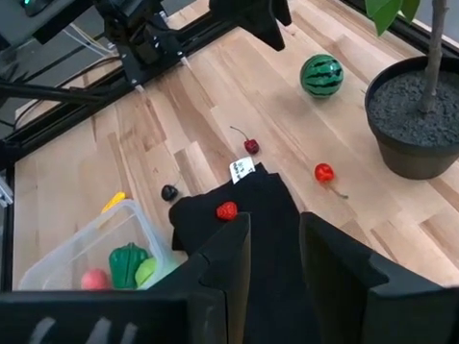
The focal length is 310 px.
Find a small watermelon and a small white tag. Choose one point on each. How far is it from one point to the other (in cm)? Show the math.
Small watermelon: pixel (321, 74), depth ≈ 43.7 cm
Small white tag: pixel (242, 166), depth ≈ 45.9 cm
Difference across the image ≈ 17.1 cm
Depth difference = 45.9 - 43.7 = 2.2 cm
Straight-line distance = √(difference across the image² + depth difference²) = √(17.1² + 2.2²) = 17.2 cm
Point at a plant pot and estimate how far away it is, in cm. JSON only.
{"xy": [418, 160], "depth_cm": 32.1}
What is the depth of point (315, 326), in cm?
31.3
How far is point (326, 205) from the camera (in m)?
0.392
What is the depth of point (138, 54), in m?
0.612
